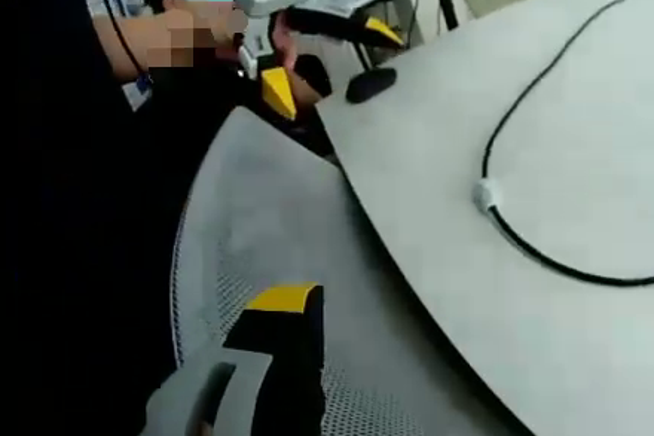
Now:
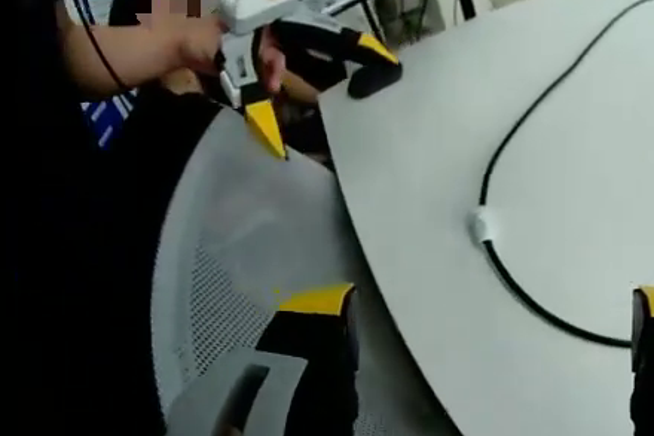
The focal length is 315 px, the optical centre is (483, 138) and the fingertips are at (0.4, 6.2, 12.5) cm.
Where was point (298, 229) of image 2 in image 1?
[312, 216]
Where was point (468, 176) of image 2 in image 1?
[469, 155]
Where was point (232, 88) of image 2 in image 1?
[250, 59]
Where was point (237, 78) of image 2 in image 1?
[254, 50]
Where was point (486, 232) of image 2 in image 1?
[490, 199]
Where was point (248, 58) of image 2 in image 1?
[265, 37]
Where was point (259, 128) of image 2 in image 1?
[274, 92]
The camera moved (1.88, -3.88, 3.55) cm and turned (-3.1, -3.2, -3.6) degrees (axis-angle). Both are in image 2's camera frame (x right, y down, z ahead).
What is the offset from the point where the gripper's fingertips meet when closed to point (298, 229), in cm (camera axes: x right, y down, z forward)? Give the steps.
Match in image 1: (312, 216)
Lens distortion: too large to triangulate
Depth by eye ≈ 26.9 cm
Right of the camera ≈ -18.8 cm
Down from the camera ≈ 9.2 cm
Offset = (right, down, depth) − fingertips = (-18.8, 9.2, 26.9) − (0.4, 6.2, 12.5) = (-19.2, 3.0, 14.4) cm
Would closing now pinch that exact spot? no
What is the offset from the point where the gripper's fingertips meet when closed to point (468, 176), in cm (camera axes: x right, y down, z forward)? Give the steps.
Match in image 1: (469, 155)
Lens distortion: small
With the camera's turn undone = (469, 155) rotated by (3.1, 3.2, 3.6) degrees = (486, 138)
Disparity in y = 138 − 176 = -38 px
Pixels from centre = 138 − 138 = 0 px
Depth = (focal length × move down − pixels from centre × move ahead) ÷ disparity = (315 × (-3.88) − 0 × 3.55) ÷ (-38) = (-1222.2 − 0) ÷ (-38) = -1222.2 ÷ (-38) = 32.2 cm
Right of the camera = (x − centre x) × depth ÷ focal length = (468 − 483) × 32.2 ÷ 315 = -1.5 cm
Down from the camera = (y − centre y) × depth ÷ focal length = (176 − 138) × 32.2 ÷ 315 = 3.9 cm
Offset = (right, down, depth) − fingertips = (-1.5, 3.9, 32.2) − (0.4, 6.2, 12.5) = (-1.9, -2.3, 19.7) cm
Would closing now pinch that exact spot? no
